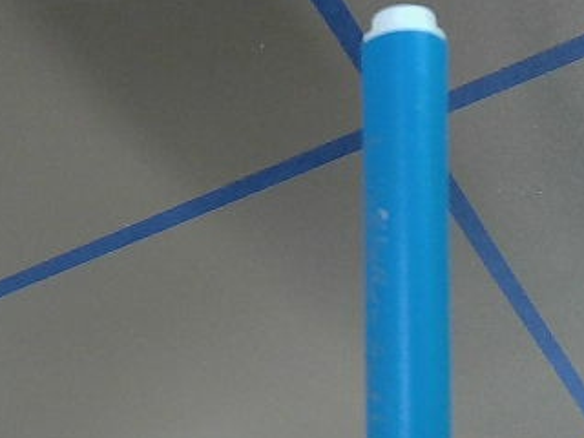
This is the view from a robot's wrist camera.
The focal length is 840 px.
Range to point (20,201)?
15.7 in.
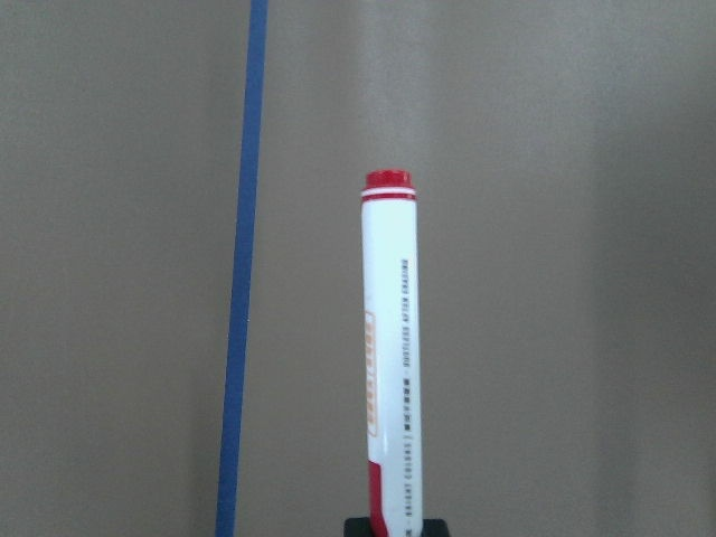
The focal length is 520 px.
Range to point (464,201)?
11.5 in.
